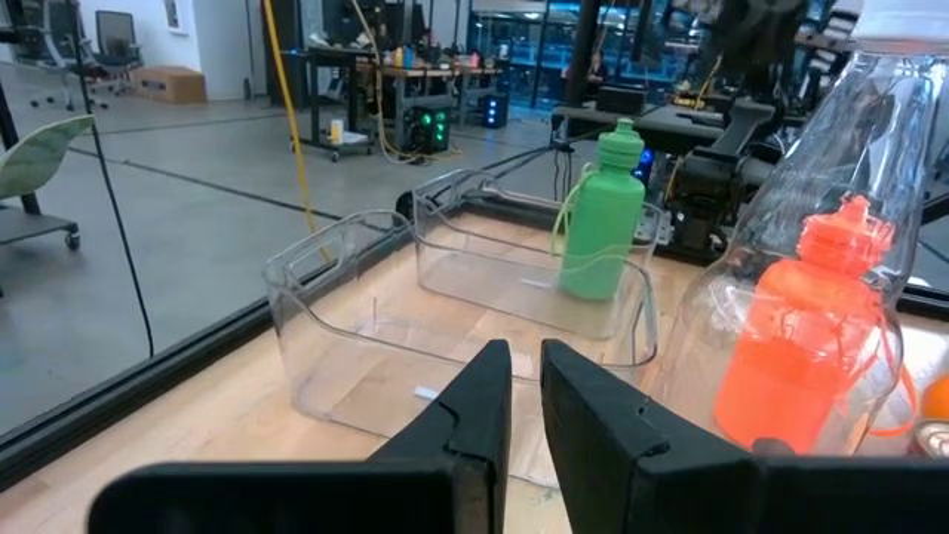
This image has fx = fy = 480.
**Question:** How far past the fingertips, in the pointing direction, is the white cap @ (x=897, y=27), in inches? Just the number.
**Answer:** 2.8

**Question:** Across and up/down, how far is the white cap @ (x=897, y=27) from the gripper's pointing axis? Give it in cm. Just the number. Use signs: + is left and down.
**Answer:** -12.1, -7.7

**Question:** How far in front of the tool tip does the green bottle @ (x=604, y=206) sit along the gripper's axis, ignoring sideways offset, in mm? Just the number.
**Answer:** 397

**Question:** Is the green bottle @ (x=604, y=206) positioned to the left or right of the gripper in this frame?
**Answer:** right

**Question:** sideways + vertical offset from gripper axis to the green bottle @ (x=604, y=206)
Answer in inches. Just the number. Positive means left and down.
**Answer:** -4.7, 2.0

